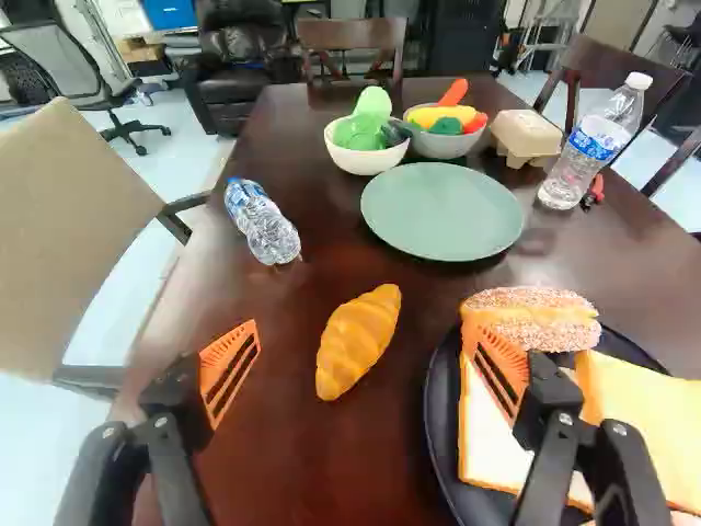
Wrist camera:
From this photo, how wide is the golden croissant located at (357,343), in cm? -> Just about 6 cm.
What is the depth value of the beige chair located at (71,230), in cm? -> 46 cm or so.
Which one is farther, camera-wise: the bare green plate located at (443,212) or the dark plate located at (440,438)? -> The bare green plate is deeper.
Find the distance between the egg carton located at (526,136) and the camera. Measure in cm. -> The depth is 48 cm.
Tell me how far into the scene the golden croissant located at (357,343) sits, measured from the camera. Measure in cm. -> That's 24 cm.
